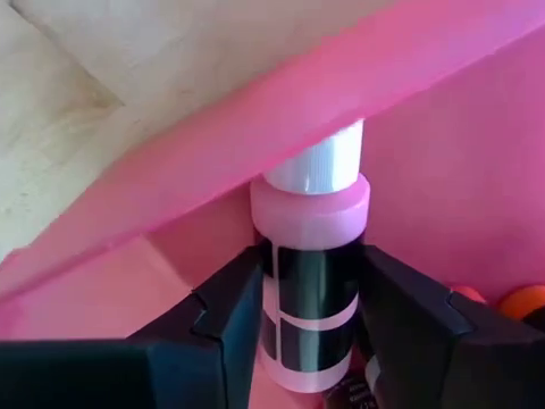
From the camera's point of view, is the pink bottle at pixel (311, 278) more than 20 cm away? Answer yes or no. No
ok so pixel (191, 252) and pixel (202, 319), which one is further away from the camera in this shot pixel (191, 252)
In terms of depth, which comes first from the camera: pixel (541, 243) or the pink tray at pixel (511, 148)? pink tray at pixel (511, 148)
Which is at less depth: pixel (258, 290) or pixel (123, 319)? pixel (258, 290)
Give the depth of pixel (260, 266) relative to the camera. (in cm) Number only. 9
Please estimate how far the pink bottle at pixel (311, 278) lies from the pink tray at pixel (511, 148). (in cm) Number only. 9
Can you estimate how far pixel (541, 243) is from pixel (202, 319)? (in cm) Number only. 15
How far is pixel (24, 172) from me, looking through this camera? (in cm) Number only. 11
